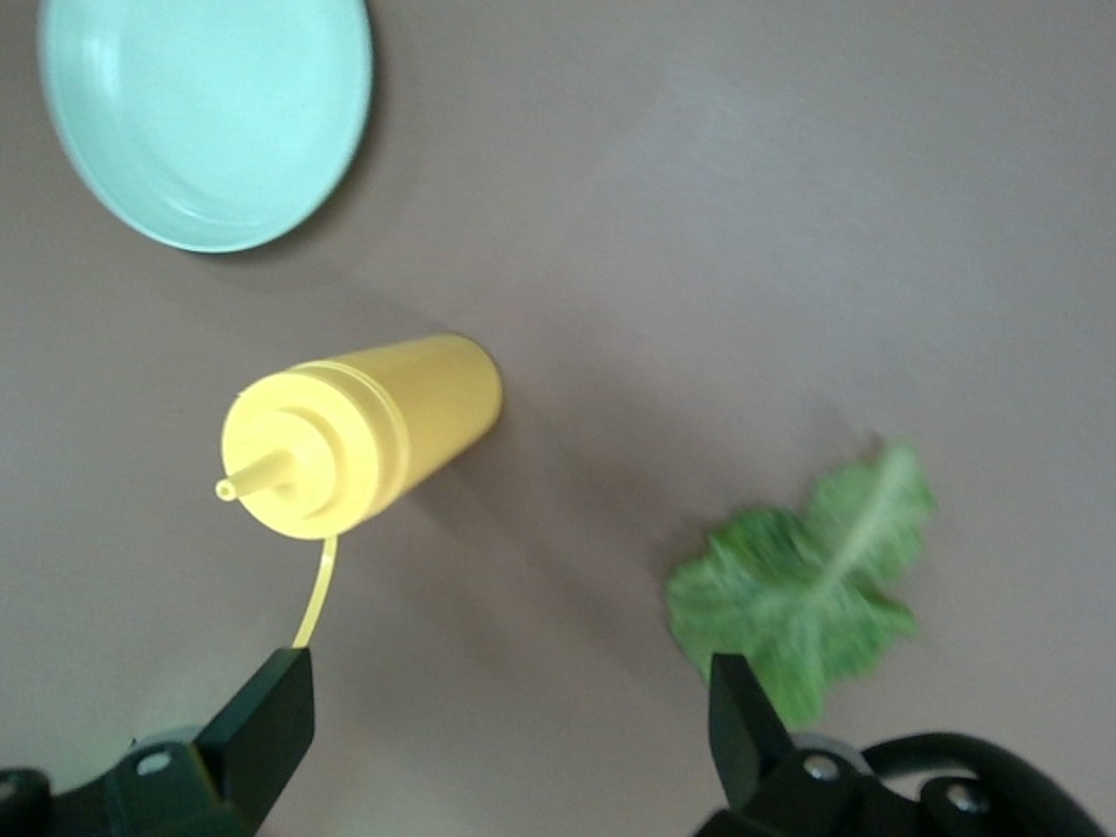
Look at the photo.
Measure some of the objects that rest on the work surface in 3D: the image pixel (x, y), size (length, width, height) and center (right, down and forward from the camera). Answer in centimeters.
1. yellow squeeze bottle: [313, 450]; [5.9, 5.1, 18.8]; [-7.2, 0.0, 30.3] cm

